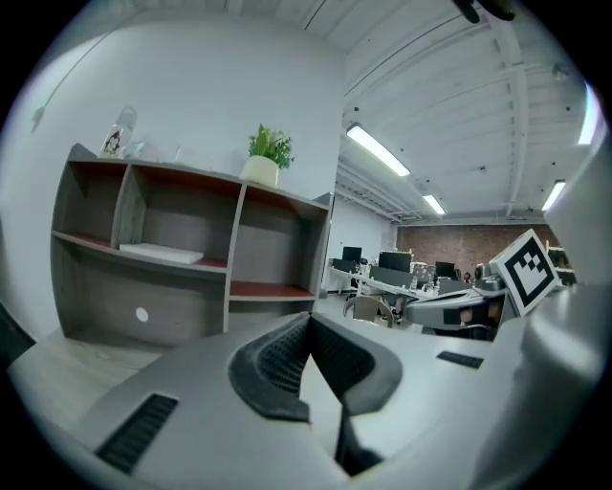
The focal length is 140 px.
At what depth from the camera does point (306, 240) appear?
502 millimetres

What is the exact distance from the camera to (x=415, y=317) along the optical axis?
0.14 m

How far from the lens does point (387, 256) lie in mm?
2237

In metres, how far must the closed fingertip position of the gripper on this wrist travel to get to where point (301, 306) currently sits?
0.39

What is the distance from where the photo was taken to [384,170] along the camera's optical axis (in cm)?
242.3

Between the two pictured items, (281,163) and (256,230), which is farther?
(256,230)

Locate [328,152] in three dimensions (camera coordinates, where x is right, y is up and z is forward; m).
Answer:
(0.101, 0.395, 0.562)

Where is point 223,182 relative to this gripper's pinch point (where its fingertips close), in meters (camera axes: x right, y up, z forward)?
(-0.203, 0.200, 0.193)

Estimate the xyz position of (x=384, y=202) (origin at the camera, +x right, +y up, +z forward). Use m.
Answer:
(2.298, 1.190, 3.774)

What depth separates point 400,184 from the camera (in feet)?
8.95

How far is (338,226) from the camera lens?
375.4cm

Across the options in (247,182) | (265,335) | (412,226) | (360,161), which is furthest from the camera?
(412,226)

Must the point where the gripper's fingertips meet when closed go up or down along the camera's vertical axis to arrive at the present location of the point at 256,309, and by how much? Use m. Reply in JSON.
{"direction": "down", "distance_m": 0.170}

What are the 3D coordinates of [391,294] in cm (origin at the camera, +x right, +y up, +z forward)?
(157.5, -92.5, 232.7)

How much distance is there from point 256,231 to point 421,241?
5317mm

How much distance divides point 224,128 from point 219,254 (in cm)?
41.8

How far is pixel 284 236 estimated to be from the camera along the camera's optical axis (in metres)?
0.49

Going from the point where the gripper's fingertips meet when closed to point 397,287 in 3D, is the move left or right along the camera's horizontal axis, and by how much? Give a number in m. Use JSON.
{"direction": "right", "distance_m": 1.379}

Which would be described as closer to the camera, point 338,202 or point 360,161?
point 360,161

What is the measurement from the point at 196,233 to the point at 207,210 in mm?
74

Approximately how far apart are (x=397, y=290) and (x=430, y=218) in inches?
141.90

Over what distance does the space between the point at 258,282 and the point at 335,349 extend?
41.7cm

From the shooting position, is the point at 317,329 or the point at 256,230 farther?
the point at 256,230

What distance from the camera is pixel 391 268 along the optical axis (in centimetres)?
213.7

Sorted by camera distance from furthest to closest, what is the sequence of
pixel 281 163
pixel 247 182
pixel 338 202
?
pixel 338 202 → pixel 281 163 → pixel 247 182

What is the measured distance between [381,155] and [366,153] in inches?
27.13

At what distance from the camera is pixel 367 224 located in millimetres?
4167
